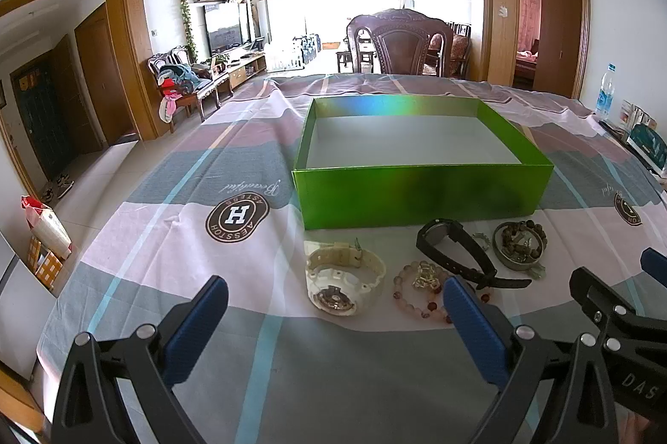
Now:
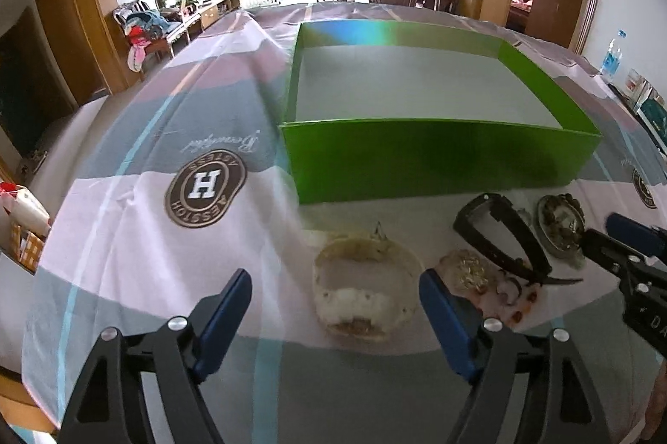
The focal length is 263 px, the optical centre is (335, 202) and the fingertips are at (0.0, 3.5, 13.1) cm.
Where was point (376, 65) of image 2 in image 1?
[374, 130]
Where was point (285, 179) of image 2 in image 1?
[296, 213]
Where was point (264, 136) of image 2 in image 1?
[283, 184]
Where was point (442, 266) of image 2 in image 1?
[405, 272]
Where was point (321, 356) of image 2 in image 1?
[310, 325]
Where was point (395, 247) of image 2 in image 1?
[368, 256]
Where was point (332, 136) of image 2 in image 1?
[331, 180]
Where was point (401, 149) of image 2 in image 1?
[385, 189]
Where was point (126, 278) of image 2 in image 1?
[167, 273]
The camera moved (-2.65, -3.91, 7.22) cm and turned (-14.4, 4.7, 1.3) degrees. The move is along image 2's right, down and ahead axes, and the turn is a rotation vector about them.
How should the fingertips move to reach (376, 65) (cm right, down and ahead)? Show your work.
In image 1: (374, 130)
Lens distortion: too large to triangulate
Estimated depth ≈ 29.4 cm
Right of the camera ≈ 5.1 cm
Down from the camera ≈ -17.1 cm
Offset = (right, down, depth) − fingertips = (5.1, -17.1, 29.4) − (0.0, 3.5, 13.1) = (5.1, -20.6, 16.3) cm
If I closed now, would that point be between the fingertips? no
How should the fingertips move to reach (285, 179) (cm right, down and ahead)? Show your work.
In image 1: (296, 213)
Lens distortion: small
Corrected for the turn = (296, 213) rotated by (14.4, -4.7, -1.3) degrees = (272, 147)
Shift in y = 147 − 179 = -32 px
Pixels from centre = 147 − 202 = -55 px
Depth = (focal length × move down − pixels from centre × move ahead) / shift = (263 × (-3.91) − (-55) × 7.22) / (-32) = (-1028.33 − (-397.1)) / (-32) = -631.23 / (-32) = 19.7 cm
Right of the camera = (x − centre x) × depth / focal length = (285 − 335) × 19.7 / 263 = -3.7 cm
Down from the camera = (y − centre y) × depth / focal length = (179 − 202) × 19.7 / 263 = -1.7 cm
Offset = (right, down, depth) − fingertips = (-3.7, -1.7, 19.7) − (0.0, 3.5, 13.1) = (-3.7, -5.2, 6.6) cm
If I closed now, would that point be between the fingertips? no
